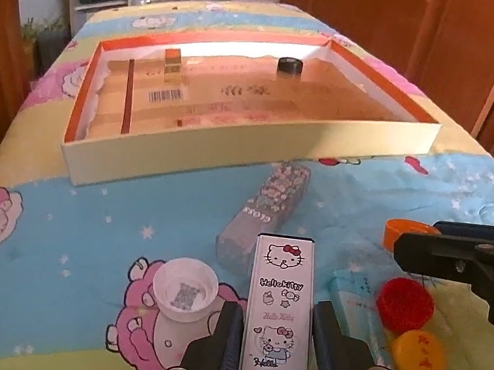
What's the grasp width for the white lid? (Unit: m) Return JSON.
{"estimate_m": 0.030}

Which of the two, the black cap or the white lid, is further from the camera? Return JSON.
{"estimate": "black cap"}

